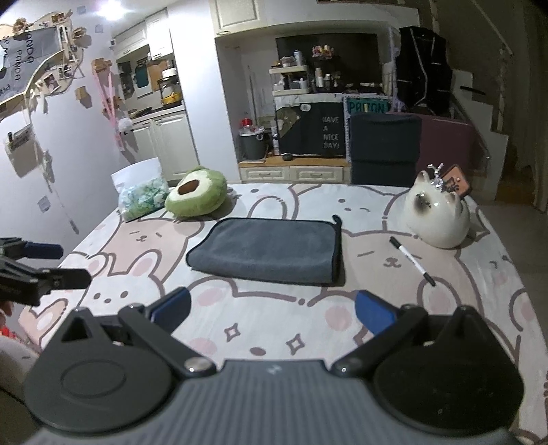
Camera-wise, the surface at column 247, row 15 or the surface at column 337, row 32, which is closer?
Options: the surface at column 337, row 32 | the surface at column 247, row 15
the surface at column 247, row 15

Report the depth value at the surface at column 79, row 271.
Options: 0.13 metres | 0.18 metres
0.18 metres

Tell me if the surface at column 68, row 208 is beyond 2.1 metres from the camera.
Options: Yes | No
No

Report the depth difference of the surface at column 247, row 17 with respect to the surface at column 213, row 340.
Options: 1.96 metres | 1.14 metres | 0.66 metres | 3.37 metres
1.14 metres

